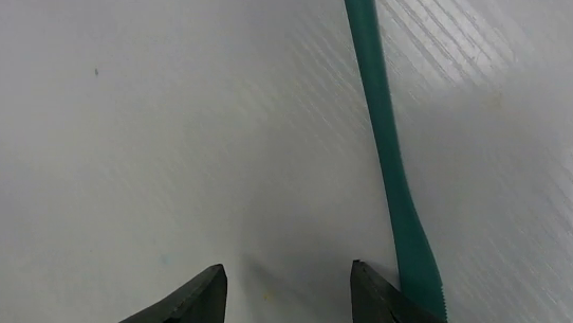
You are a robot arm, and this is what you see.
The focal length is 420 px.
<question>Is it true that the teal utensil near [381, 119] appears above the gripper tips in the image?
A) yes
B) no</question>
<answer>A</answer>
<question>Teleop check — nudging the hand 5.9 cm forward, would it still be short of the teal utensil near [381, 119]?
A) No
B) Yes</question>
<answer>A</answer>
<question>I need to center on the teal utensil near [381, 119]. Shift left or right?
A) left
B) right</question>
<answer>B</answer>
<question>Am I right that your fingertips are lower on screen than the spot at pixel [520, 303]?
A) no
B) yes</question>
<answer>A</answer>
